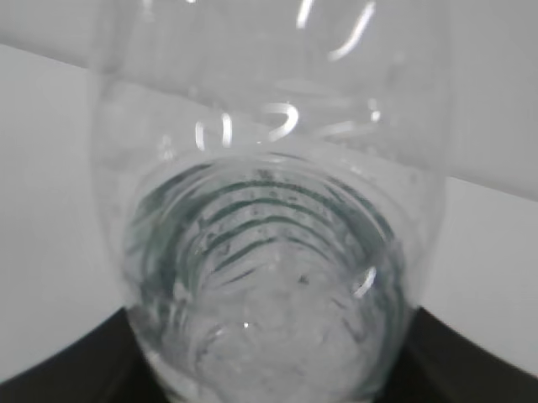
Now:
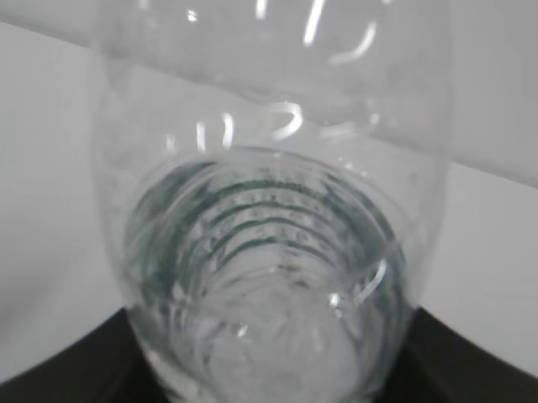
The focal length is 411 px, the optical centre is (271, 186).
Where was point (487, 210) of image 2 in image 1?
[517, 228]
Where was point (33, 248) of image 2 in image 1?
[25, 270]
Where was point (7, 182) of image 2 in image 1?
[3, 202]
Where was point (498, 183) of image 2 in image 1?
[524, 201]
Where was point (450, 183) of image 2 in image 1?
[475, 201]
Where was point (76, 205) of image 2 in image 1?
[75, 225]
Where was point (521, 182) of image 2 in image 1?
out of view
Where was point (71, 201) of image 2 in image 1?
[69, 220]
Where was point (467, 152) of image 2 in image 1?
[489, 170]
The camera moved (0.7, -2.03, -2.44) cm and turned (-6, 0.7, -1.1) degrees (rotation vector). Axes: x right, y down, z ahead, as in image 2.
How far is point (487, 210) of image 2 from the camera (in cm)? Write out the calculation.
In image 1: (517, 228)
Lens distortion: small
Corrected for the turn = (517, 228) rotated by (6, -0.7, 1.1) degrees = (508, 189)
Parallax in x = 508 - 487 = 21 px
Pixels from centre = 508 - 271 = 237 px
Depth = (focal length * move right - pixels from centre * move ahead) / parallax = (411 * 0.7 - 237 * (-2.44)) / 21 = (287.7 - (-578.28)) / 21 = 865.98 / 21 = 41.2 cm
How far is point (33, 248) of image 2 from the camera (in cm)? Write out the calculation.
In image 1: (25, 270)
Lens distortion: small
Corrected for the turn = (25, 270) rotated by (6, -0.7, 1.1) degrees = (21, 222)
Parallax in y = 222 - 248 = -26 px
Pixels from centre = 222 - 186 = 36 px
Depth = (focal length * move down - pixels from centre * move ahead) / parallax = (411 * (-2.03) - 36 * (-2.44)) / (-26) = (-834.33 - (-87.84)) / (-26) = -746.49 / (-26) = 28.7 cm
